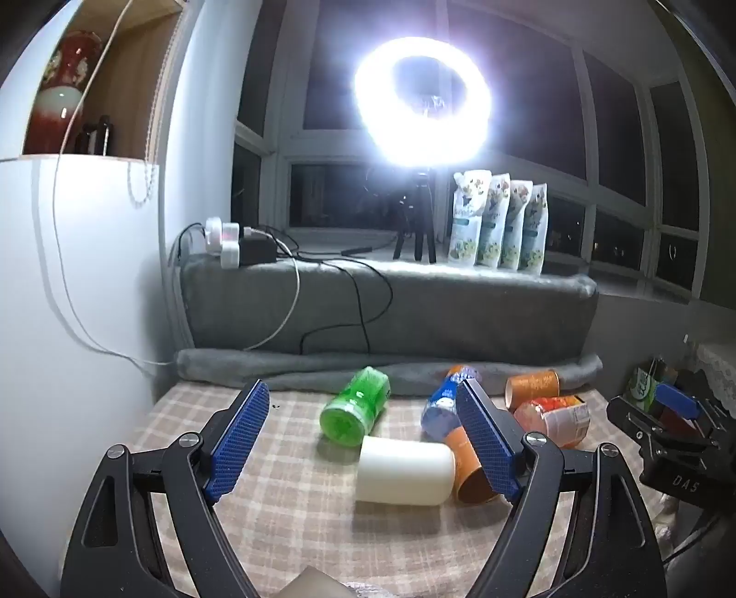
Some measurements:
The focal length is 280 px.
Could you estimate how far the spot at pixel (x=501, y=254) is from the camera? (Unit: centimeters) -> 63.0 cm
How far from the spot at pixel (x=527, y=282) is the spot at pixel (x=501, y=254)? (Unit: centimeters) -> 19.9 cm
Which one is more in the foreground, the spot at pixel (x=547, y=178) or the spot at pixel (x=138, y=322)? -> the spot at pixel (x=138, y=322)
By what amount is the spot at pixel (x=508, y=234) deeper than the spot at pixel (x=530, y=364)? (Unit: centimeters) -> 10.9 cm
